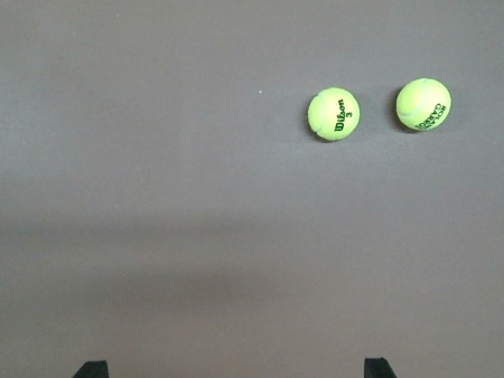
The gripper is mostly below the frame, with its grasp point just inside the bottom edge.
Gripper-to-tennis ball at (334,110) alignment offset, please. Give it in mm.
right by 102, up by 141
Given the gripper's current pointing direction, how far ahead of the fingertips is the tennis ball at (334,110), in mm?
410
